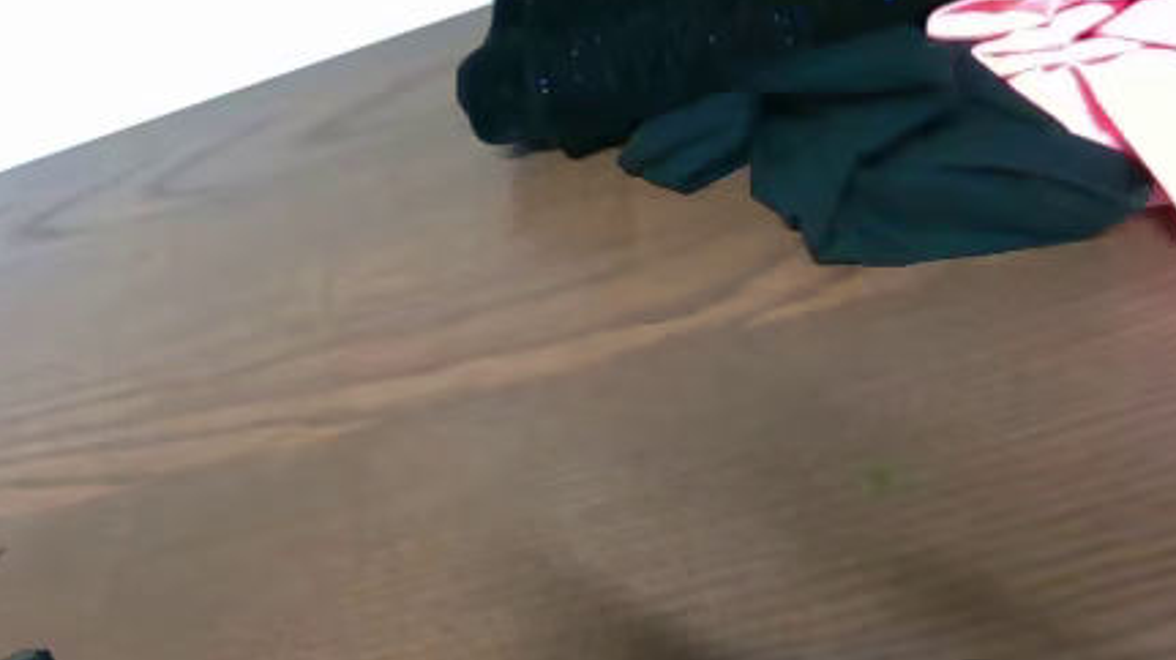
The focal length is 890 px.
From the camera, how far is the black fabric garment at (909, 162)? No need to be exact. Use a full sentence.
The black fabric garment at (909, 162) lies at roughly 32 cm from the camera.
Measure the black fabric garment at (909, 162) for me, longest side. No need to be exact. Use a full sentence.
Taking its longest dimension, the black fabric garment at (909, 162) measures about 16 cm.
